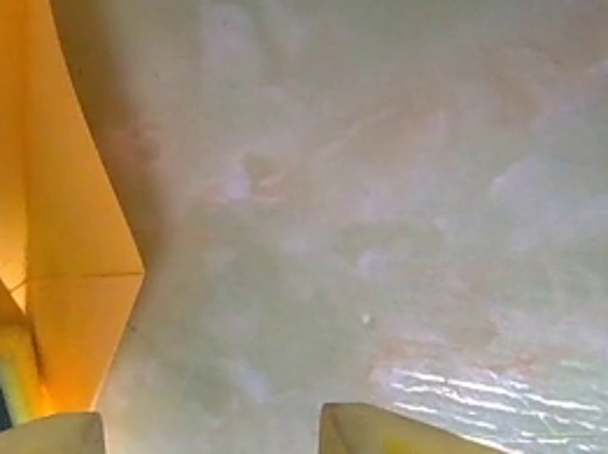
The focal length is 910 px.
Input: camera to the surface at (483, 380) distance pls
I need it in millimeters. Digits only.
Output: 152
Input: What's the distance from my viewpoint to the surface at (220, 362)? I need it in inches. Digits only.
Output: 7.3
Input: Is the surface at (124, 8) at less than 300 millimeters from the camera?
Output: Yes.
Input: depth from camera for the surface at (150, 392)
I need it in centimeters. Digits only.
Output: 20.1
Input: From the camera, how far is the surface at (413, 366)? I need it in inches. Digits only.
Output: 6.3
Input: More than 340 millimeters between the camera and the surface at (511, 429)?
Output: No.
